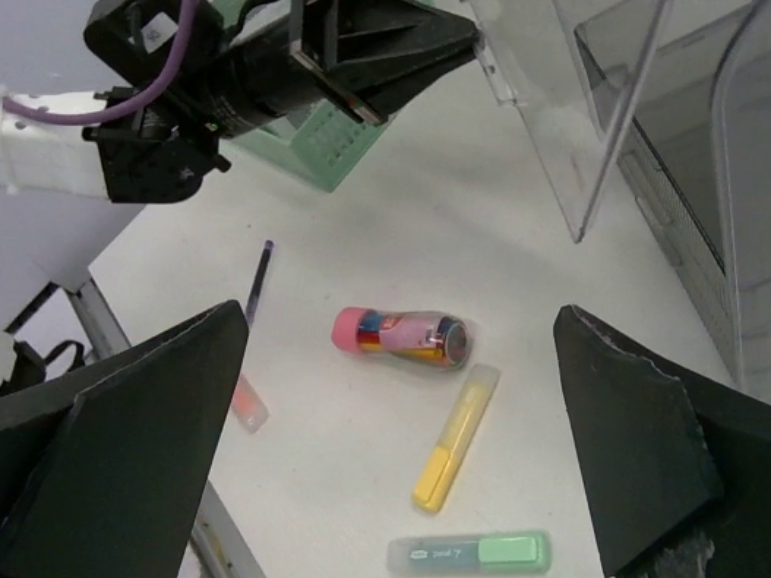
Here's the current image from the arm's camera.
sideways move to the green highlighter at 490,553 (centimeters) = right: 5
forward distance from the gripper tips along the tool axis to the yellow highlighter at 432,488 (centimeters) = 5
required lateral move for the yellow highlighter at 432,488 = right
sensor-to-green highlighter at 490,553 distance (centimeters) = 38
